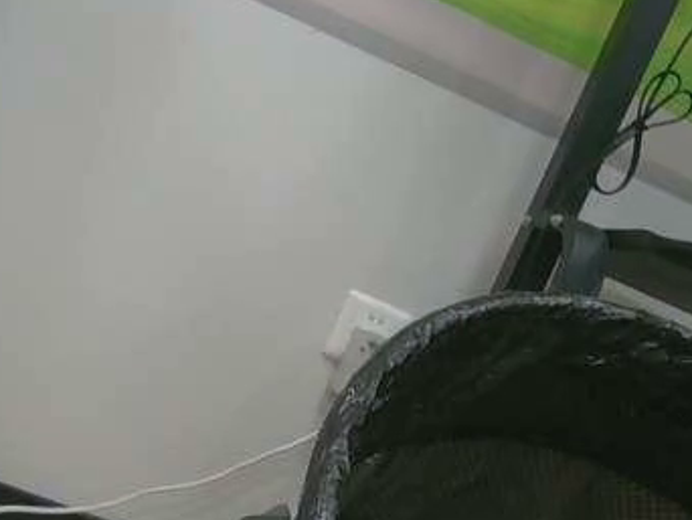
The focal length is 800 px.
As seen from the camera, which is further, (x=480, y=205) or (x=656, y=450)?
(x=480, y=205)

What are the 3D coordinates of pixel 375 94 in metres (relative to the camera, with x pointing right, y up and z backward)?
(0.031, 0.189, -0.959)

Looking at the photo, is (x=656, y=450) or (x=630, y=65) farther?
(x=630, y=65)

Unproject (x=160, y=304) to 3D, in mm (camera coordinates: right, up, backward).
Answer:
(-219, -53, -927)

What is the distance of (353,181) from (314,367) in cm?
22.7

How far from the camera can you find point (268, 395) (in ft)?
3.145

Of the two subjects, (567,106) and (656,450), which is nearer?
(656,450)

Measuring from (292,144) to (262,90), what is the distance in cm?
7.0

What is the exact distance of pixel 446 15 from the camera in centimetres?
96.8

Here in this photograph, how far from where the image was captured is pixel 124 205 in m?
0.912

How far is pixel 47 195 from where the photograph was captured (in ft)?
2.936

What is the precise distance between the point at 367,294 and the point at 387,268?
0.040m

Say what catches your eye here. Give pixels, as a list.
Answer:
- wall socket (367,334)

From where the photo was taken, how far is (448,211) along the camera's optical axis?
0.986 m

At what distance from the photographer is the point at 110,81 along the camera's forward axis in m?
0.900

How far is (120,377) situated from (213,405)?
117 mm

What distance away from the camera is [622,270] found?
2.920ft

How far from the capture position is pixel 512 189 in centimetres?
99.9
